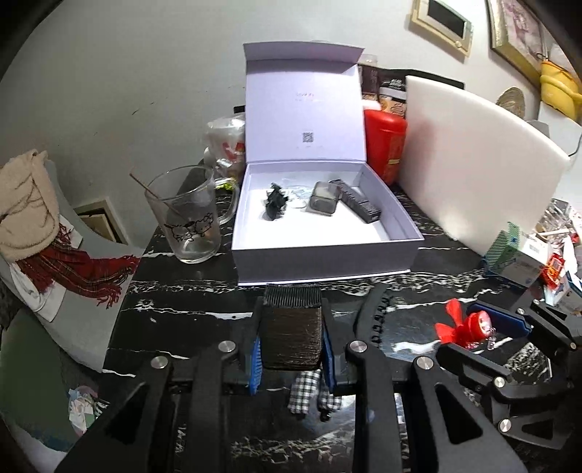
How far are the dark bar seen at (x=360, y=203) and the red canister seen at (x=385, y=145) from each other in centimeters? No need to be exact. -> My estimate is 14 cm.
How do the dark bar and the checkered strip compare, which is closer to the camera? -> Going with the checkered strip.
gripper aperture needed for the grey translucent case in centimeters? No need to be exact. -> About 4 cm across.
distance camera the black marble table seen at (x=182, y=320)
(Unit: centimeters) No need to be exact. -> It's about 22 cm away.
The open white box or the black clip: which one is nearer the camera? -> The open white box.
